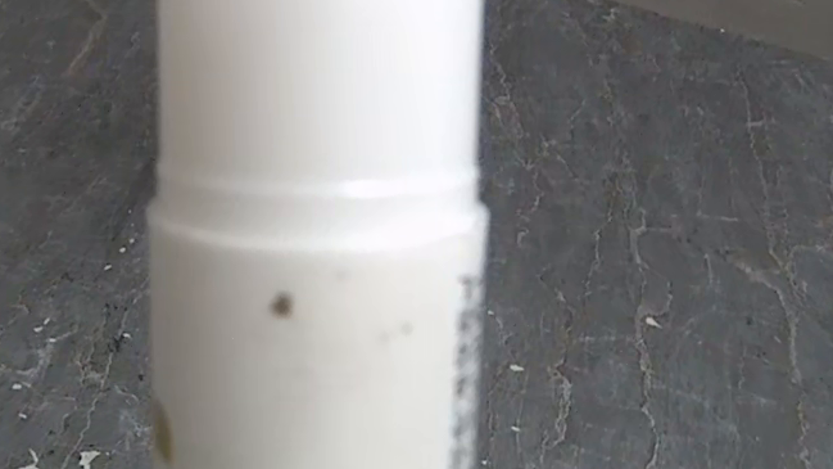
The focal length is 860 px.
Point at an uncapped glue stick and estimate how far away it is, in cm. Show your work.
Location: (317, 391)
Edge pixels: (155, 442), (474, 442)
Size in the image = 474 - 155 = 319 px
Real size: about 2.2 cm
Depth = focal length * real size / size in the image = 860 * 2.2 / 319 = 5.9 cm
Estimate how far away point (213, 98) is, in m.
0.06
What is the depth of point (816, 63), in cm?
61.3
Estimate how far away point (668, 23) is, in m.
0.65
